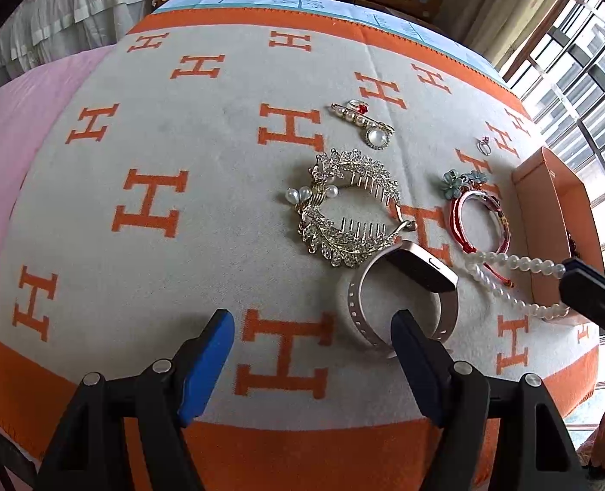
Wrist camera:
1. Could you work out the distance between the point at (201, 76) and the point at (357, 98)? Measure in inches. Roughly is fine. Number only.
5
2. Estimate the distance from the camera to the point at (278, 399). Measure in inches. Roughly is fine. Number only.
5
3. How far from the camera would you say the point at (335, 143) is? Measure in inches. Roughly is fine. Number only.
7
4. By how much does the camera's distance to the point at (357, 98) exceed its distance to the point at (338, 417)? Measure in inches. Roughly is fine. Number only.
3
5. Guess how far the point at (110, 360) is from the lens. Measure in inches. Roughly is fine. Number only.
4
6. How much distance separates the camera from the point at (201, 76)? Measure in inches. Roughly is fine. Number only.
7
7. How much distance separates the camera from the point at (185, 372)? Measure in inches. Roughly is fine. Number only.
3
